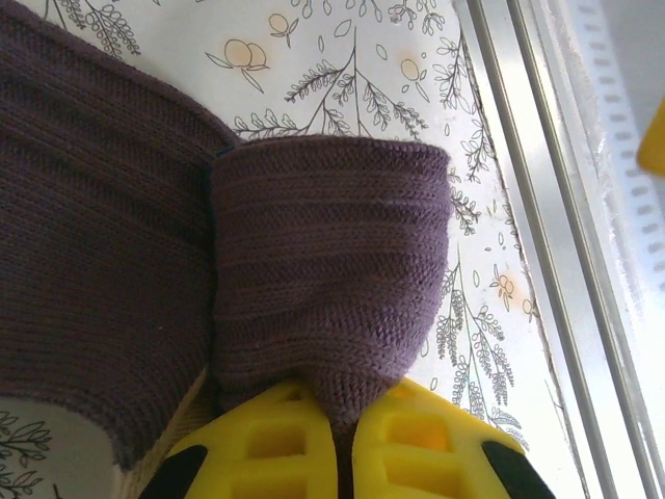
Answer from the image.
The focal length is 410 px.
Point column 569, row 323 further away than point column 628, row 126?
no
Please tell me whether point column 228, row 97 or the point at column 333, row 270 is farther from the camera.
point column 228, row 97
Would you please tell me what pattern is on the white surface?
It has a botanical print of dark-outlined leafy sprigs with some pale orange fruit-like shapes.
If I drew a straight line from the point at column 333, row 270 to point column 121, row 23, how long would it be, in inches?
3.8 inches
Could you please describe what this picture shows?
Yellow gripper fingers are pinching a piece of purplish-brown ribbed knit fabric above a white surface printed with plants, with a metallic strip along the right side.
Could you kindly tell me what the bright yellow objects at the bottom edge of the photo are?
They appear to be the fingers of the gripper.
Depth to point column 402, row 369, please. In inches, please.
2.9 inches
